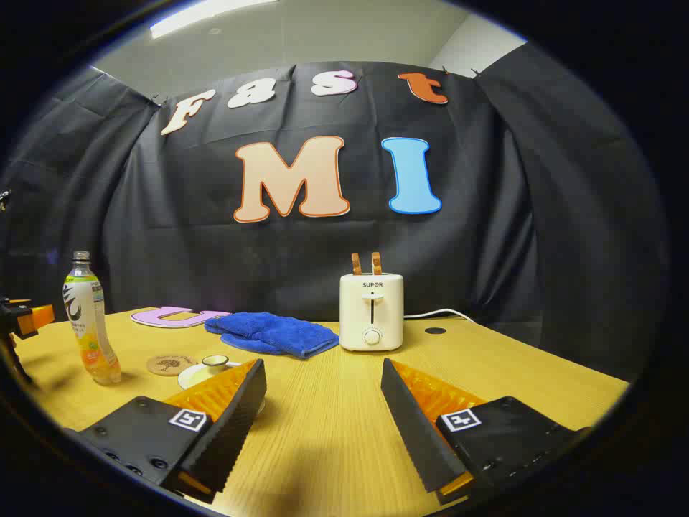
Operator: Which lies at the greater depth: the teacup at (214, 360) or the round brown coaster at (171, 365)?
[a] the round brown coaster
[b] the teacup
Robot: [a]
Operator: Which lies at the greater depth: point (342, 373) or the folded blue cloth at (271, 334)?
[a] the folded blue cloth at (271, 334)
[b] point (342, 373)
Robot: [a]
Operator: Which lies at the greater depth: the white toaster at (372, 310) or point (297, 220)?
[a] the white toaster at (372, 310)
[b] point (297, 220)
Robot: [b]
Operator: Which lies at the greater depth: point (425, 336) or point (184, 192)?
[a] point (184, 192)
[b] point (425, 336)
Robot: [a]
